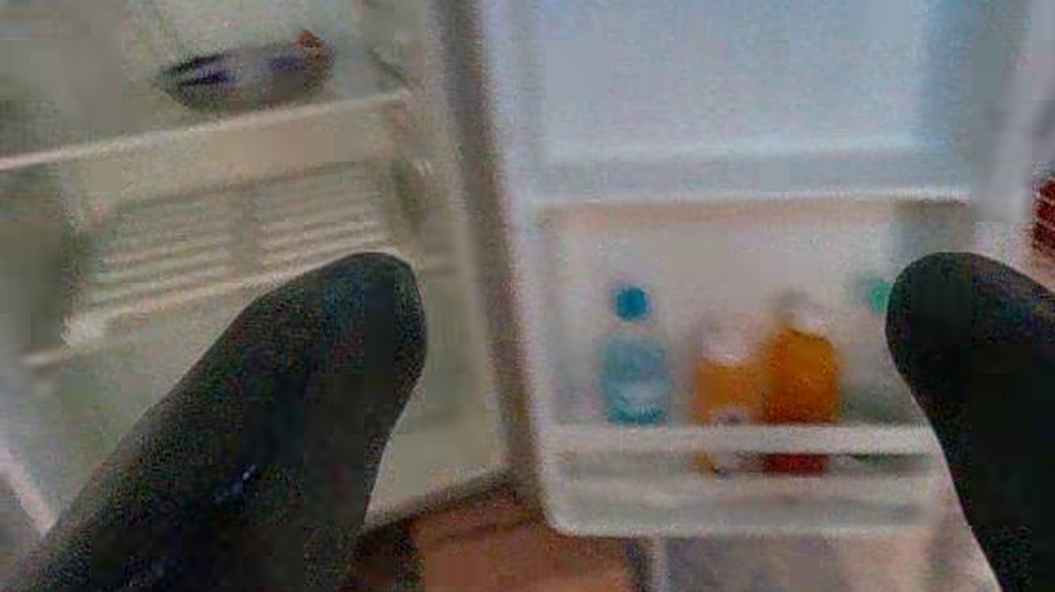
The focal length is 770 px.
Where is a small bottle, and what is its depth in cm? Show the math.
Position in the image: (634, 367)
Edges: (635, 285), (635, 424)
Size in pixels = 424 - 285 = 139 px
True size: about 12.2 cm
Distance = focal length * true size / size in pixels = 770 * 12.2 / 139 = 67.6 cm
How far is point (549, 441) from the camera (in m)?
0.653
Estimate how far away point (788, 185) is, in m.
0.537
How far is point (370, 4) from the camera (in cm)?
74.2
